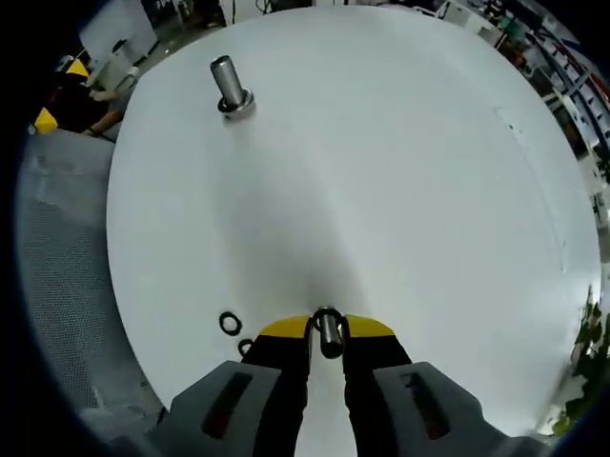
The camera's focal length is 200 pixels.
Operator: Estimate how far from the lens the point at [193, 312] is.
A. 8.0 cm
B. 12.9 cm
C. 5.0 cm
Robot: B
Operator: Could you estimate how far the point at [361, 276] is from the camera?
A. 9.1 cm
B. 20.5 cm
C. 30.9 cm
D. 13.6 cm
Robot: D
Operator: How far off is the point at [305, 293] from whoever took this picture?
A. 13.4 cm
B. 27.7 cm
C. 19.3 cm
Robot: A
Operator: Find the distance between the point at [486, 216] and the camera.
A. 14.6 cm
B. 9.9 cm
Robot: A
Operator: Camera distance of the point at [268, 155]?
A. 32.1 cm
B. 7.7 cm
C. 15.7 cm
Robot: C
Operator: Say the depth of the point at [208, 76].
A. 18.9 cm
B. 40.4 cm
C. 8.9 cm
D. 4.1 cm
Robot: A
Operator: Estimate the distance from the camera to the point at [425, 241].
A. 26.6 cm
B. 14.1 cm
C. 7.5 cm
Robot: B
